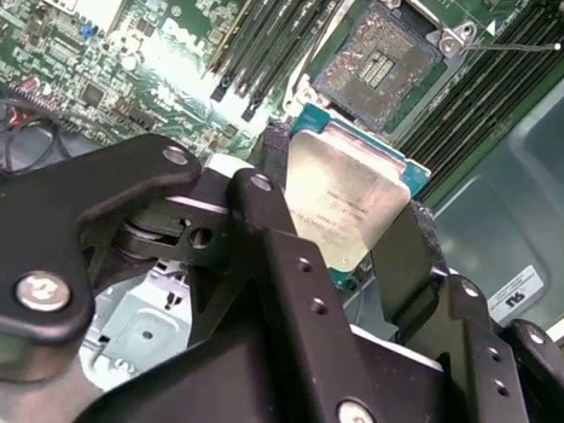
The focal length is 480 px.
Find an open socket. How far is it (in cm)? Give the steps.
Position in the image: (390, 51)
Edge pixels: (328, 22), (426, 105)
Span in the image = √((426 - 328)² + (105 - 22)²) = 128 px
Physical span ≈ 7.5 cm
Distance from the camera = focal length · physical span / span in the image = 480 · 7.5 / 128 = 28.1 cm
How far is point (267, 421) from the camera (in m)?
0.064
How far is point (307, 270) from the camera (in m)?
0.087
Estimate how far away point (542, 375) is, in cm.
10.2
